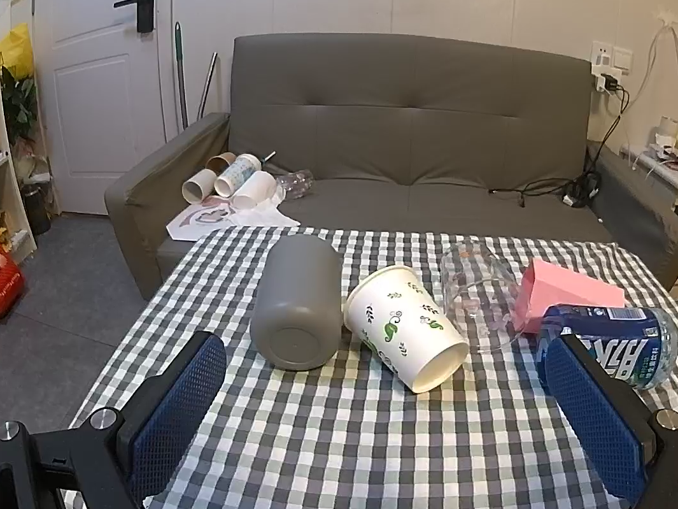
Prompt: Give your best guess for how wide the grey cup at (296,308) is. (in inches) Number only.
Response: 2.6

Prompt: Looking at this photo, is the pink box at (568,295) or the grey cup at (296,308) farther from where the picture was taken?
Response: pink box

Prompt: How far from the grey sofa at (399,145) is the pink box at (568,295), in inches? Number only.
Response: 36.0

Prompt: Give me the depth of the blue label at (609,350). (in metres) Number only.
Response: 0.241

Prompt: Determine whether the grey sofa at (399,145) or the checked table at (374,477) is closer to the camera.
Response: checked table

